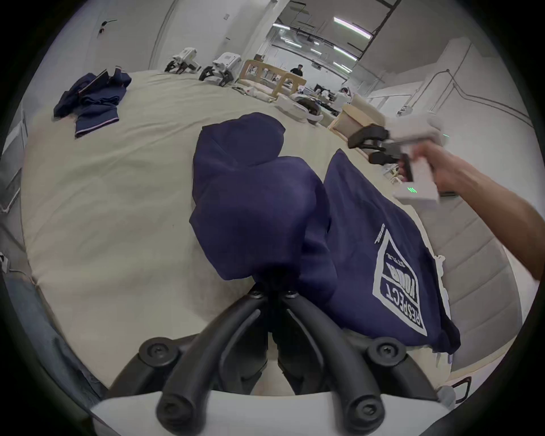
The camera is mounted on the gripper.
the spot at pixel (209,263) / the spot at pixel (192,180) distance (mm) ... 95
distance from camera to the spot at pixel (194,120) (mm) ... 247
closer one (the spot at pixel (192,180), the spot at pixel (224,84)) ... spot at pixel (192,180)
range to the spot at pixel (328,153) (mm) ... 450
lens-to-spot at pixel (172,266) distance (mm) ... 105
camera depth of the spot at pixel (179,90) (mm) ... 340
